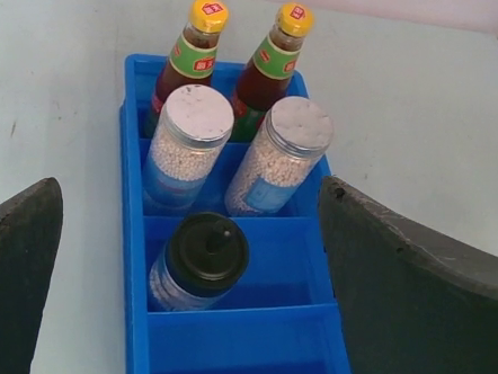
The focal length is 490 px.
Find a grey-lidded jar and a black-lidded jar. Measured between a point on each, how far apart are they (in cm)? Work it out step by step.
Grey-lidded jar: pixel (293, 136), depth ≈ 39.8 cm
Black-lidded jar: pixel (201, 265), depth ≈ 35.8 cm
Gap across the image ≈ 12.2 cm
Depth gap = 39.8 - 35.8 = 4.0 cm
Total distance = √(gap across the image² + depth gap²) = √(12.2² + 4.0²) = 12.8 cm
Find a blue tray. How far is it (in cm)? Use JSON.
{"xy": [254, 349], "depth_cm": 44.1}
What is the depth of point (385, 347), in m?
0.098
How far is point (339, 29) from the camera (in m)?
0.755
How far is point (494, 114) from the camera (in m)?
0.734
